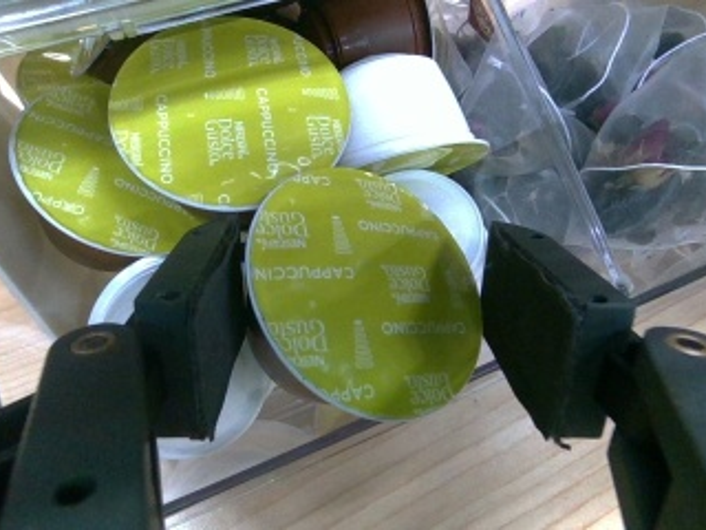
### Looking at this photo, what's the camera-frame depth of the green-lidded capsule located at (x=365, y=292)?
82 millimeters.

